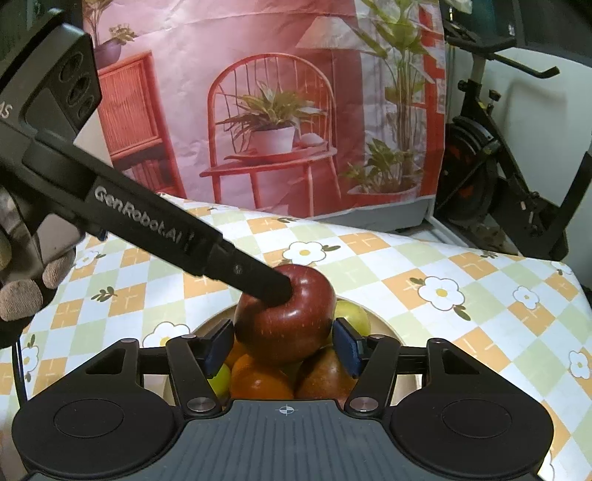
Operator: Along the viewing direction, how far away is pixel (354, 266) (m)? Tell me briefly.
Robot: Approximately 0.328 m.
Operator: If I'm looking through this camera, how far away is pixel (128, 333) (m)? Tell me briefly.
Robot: About 0.272 m from the camera.
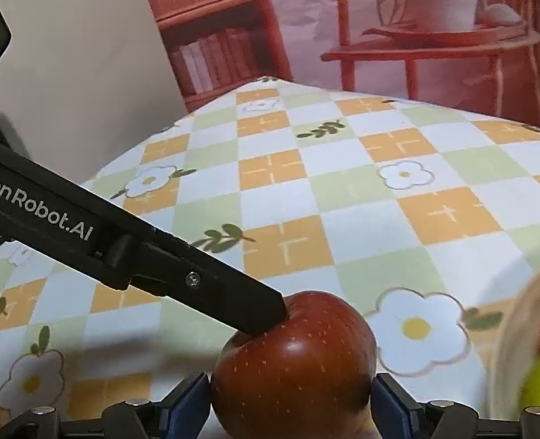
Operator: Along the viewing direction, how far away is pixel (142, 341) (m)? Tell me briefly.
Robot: Approximately 0.243 m.
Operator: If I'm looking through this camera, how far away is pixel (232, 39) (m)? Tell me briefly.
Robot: About 0.754 m from the camera.
